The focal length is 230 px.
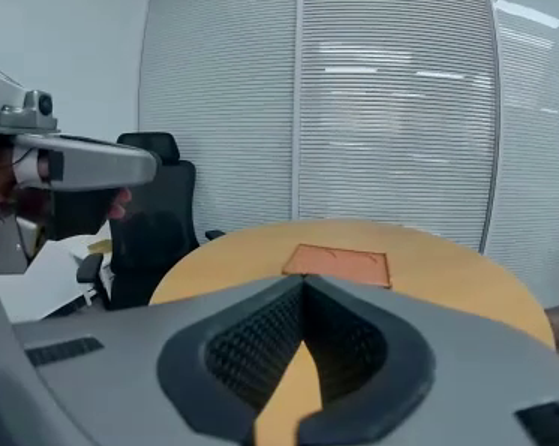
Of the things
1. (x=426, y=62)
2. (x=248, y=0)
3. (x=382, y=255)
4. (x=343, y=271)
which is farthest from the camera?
(x=248, y=0)

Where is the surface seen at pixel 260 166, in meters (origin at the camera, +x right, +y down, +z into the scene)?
(-0.111, -0.303, 1.215)

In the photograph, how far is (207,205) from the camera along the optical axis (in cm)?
139.1

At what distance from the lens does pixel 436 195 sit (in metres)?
1.006

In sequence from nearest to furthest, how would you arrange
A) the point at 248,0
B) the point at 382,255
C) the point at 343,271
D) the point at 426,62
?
the point at 343,271 → the point at 382,255 → the point at 426,62 → the point at 248,0

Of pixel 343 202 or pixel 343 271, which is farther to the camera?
pixel 343 202

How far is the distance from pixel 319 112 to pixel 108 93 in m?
1.348

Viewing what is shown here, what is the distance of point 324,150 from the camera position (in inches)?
42.69

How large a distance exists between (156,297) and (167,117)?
1.182m

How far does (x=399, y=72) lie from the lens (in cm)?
84.3

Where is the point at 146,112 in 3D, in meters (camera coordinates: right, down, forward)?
(-0.912, -0.679, 1.297)

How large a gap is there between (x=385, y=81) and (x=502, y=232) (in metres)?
1.098

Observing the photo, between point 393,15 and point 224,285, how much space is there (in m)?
1.381

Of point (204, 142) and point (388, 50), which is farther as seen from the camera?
point (204, 142)

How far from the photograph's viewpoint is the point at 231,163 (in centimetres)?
125.5

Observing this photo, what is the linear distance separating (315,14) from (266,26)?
282 mm

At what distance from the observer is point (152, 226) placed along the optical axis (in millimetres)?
1169

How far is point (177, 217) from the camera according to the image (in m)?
1.236

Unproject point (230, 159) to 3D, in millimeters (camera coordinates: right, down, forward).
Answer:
(-288, -352, 1248)

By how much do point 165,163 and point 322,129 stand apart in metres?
0.885

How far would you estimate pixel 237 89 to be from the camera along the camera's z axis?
3.600 feet

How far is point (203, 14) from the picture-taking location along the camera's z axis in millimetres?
984

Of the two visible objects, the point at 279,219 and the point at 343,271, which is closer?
the point at 343,271
